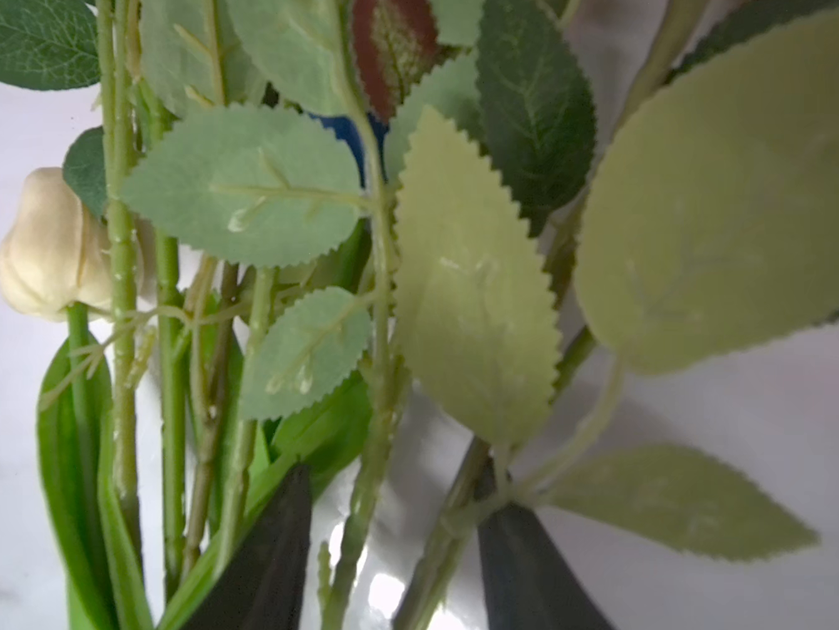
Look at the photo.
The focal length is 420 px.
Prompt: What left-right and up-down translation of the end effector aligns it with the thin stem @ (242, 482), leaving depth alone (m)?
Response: Left 0.030 metres, up 0.011 metres

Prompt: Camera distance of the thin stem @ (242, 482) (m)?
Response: 0.085 metres

